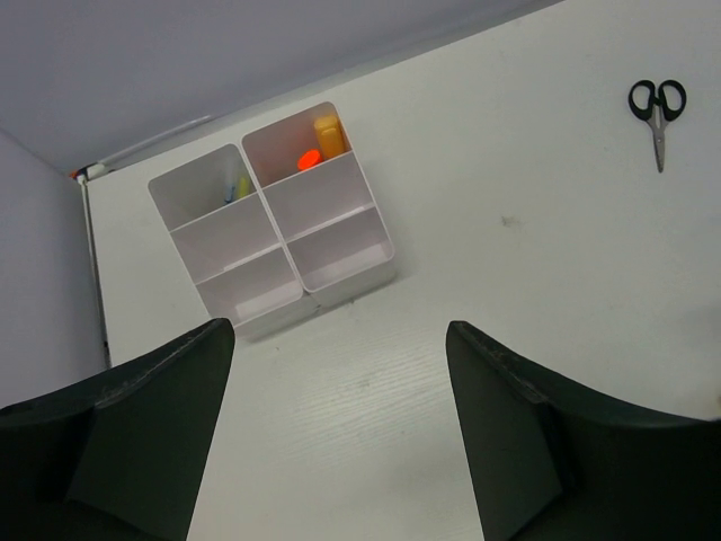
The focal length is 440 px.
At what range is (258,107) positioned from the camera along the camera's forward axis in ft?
1.93

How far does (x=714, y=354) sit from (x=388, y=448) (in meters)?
0.32

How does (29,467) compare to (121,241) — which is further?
(121,241)

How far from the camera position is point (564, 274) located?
0.46 meters

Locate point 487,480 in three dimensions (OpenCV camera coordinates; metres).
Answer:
(0.032, 0.049, 0.105)

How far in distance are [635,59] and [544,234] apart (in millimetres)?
255

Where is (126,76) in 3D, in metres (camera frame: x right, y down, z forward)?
(-0.265, -0.233, 0.503)

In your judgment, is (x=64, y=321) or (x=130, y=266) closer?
(x=64, y=321)

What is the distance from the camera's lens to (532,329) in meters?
0.45

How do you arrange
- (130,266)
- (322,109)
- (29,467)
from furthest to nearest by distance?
1. (130,266)
2. (322,109)
3. (29,467)

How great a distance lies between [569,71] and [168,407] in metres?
0.59

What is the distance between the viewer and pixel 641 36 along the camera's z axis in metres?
0.53

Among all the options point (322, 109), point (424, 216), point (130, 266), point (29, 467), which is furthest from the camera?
point (130, 266)

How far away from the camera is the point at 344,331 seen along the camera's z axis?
47.6cm

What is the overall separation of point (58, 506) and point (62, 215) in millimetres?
616

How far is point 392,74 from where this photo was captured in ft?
1.86

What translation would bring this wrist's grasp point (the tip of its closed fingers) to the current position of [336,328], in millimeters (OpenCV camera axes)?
(-16, 38, 329)

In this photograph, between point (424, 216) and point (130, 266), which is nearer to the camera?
point (424, 216)

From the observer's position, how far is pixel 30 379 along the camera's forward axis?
42.9 centimetres

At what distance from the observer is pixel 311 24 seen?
0.52 m

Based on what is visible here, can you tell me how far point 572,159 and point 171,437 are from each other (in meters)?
0.52

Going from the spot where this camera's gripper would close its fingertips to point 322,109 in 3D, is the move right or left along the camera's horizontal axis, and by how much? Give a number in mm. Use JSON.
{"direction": "left", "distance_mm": 25}

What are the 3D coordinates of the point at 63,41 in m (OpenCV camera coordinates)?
(-0.298, -0.241, 0.443)

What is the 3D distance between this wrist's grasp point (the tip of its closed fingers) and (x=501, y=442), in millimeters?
69

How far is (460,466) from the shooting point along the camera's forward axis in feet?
1.38

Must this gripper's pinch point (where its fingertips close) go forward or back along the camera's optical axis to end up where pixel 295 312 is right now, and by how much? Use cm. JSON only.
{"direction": "forward", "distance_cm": 31.0}

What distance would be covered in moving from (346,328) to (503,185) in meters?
0.24
